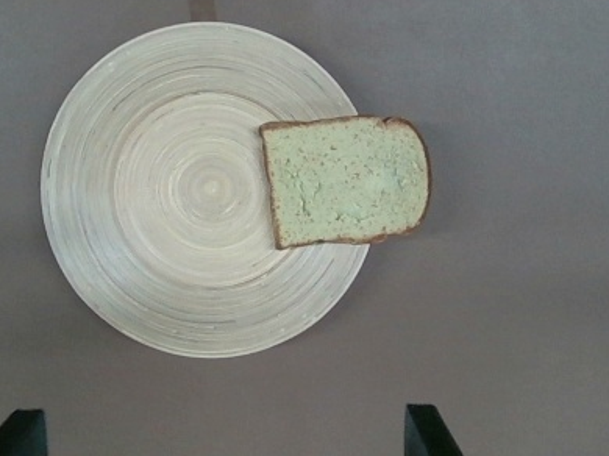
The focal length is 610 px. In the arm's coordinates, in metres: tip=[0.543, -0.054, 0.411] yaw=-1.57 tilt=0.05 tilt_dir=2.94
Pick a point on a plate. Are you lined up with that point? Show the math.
Plate: at (153, 178)
Spot straight below the gripper: (260, 196)
Gap right in the picture ≈ -0.099 m
Gap up in the picture ≈ 0.020 m
Picture right, in the arm's axes = (cos(yaw), sin(yaw)) = (cos(-1.57), sin(-1.57)) = (0.001, -1.000)
Picture up, in the arm's axes = (-sin(yaw), cos(yaw)) = (1.000, 0.001)
Move = gap right · picture right + gap up · picture up = -0.099 · (0.001, -1.000) + 0.020 · (1.000, 0.001) = (0.020, 0.099) m
Goal = tip + move = (0.543, -0.054) + (0.020, 0.099) = (0.563, 0.045) m
Length of the move = √(0.020² + 0.099²) = 0.101 m
Lined up (within 0.02 m)? 0.101 ≥ 0.02, so no
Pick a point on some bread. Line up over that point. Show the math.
Bread: at (350, 178)
Spot straight below the gripper: (260, 196)
Gap right in the picture ≈ 0.079 m
Gap up in the picture ≈ 0.021 m
Picture right, in the arm's axes = (cos(yaw), sin(yaw)) = (cos(-1.57), sin(-1.57)) = (0.001, -1.000)
Picture up, in the arm's axes = (-sin(yaw), cos(yaw)) = (1.000, 0.001)
Move = gap right · picture right + gap up · picture up = 0.079 · (0.001, -1.000) + 0.021 · (1.000, 0.001) = (0.021, -0.079) m
Goal = tip + move = (0.543, -0.054) + (0.021, -0.079) = (0.564, -0.133) m
Length of the move = √(0.021² + (-0.079)²) = 0.082 m
Lined up already (within 0.02 m)? 0.082 ≥ 0.02, so no
